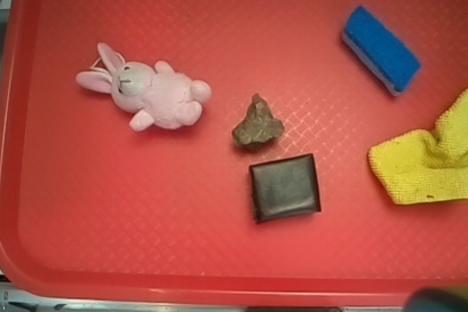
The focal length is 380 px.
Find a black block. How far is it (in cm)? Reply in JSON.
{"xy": [286, 188], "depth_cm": 26.4}
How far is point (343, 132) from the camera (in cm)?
28.8
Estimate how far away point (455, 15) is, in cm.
29.6
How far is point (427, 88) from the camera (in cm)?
29.1
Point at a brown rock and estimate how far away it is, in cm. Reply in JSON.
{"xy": [258, 122], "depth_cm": 27.4}
